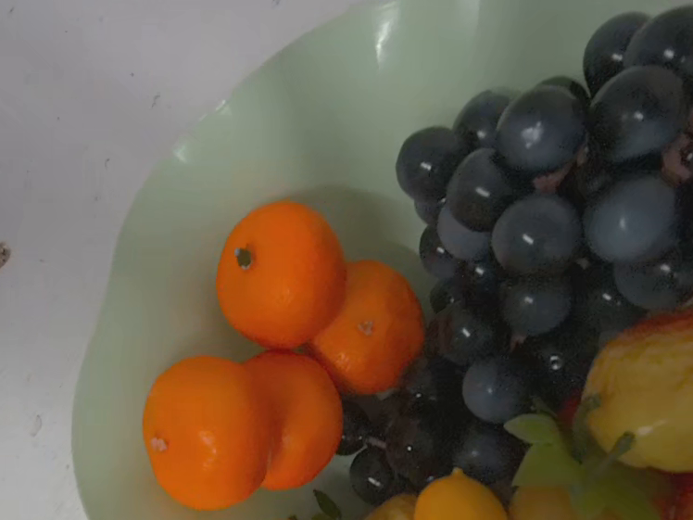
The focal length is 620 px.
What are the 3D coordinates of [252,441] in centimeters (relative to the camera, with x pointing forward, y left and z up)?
(16.7, 2.5, -4.6)

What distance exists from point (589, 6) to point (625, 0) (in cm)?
1.2

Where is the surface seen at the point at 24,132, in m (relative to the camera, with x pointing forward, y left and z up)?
(0.257, 0.139, 0.054)

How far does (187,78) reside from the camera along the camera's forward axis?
263mm

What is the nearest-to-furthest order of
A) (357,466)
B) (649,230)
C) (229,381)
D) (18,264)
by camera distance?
(649,230), (229,381), (357,466), (18,264)

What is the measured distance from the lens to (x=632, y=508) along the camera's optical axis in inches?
6.18

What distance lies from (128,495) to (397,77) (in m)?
0.139

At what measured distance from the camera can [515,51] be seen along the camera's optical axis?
0.643 ft

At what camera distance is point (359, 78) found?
0.672 ft

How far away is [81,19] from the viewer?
273 mm

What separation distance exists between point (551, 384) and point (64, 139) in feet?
0.662

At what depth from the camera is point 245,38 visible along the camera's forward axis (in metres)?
0.268

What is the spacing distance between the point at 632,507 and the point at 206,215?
0.133m

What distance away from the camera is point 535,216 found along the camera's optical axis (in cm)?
14.8

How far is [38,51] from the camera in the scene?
10.61 inches

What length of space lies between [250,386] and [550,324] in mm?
75

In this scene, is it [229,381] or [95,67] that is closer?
[229,381]

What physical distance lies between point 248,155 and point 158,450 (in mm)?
92

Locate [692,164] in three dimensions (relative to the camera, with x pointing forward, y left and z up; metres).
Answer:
(0.153, -0.064, 0.015)

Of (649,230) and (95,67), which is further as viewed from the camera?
(95,67)

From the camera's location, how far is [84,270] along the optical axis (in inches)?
9.28

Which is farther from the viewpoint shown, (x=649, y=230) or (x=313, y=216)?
(x=313, y=216)

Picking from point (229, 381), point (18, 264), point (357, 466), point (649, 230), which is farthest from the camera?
point (18, 264)
